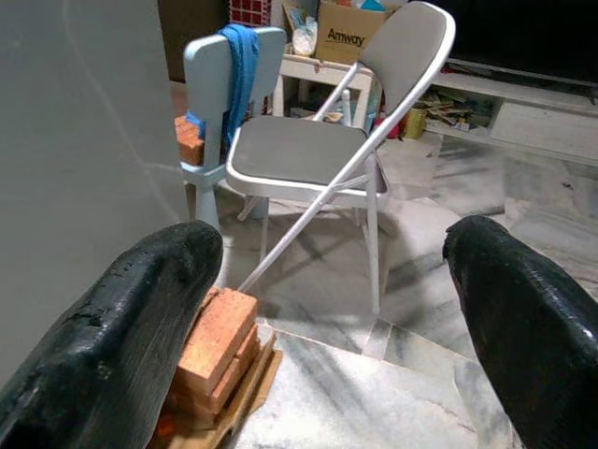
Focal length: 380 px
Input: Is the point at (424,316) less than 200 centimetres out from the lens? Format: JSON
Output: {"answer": true}
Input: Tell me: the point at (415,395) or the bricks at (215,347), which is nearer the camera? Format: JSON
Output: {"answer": "bricks at (215,347)"}
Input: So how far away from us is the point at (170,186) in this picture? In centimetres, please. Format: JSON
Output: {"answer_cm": 56.1}
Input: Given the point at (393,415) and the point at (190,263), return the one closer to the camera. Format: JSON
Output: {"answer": "point at (190,263)"}
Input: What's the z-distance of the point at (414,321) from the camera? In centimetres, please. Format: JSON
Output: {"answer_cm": 101.3}
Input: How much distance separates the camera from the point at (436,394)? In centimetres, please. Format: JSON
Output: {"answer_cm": 85.9}
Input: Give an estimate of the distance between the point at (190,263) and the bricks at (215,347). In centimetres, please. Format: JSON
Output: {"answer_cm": 67.2}
